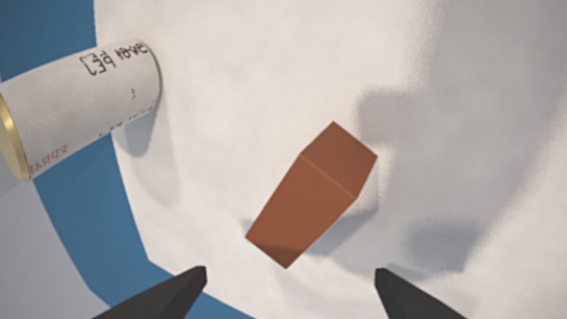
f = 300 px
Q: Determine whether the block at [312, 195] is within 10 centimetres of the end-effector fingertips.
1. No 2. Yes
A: 2.
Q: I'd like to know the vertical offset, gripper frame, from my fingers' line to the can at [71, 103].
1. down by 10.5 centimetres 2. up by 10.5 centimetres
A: 2.
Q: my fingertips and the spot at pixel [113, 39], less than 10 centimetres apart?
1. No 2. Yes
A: 1.
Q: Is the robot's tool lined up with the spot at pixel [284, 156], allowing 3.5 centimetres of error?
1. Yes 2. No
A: 2.
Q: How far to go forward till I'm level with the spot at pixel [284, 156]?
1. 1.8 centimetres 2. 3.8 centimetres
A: 2.
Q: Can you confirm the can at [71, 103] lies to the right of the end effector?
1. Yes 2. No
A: 2.
